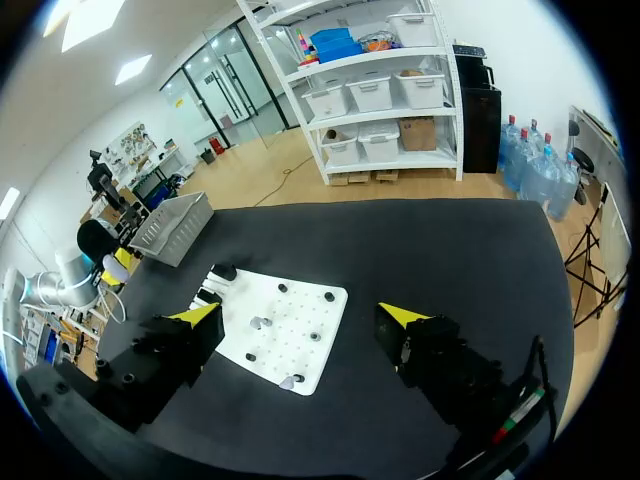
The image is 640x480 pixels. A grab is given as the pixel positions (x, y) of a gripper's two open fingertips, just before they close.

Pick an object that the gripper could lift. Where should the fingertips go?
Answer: [[285, 373], [299, 391]]

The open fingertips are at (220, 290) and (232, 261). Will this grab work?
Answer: Yes

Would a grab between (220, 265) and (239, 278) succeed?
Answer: Yes

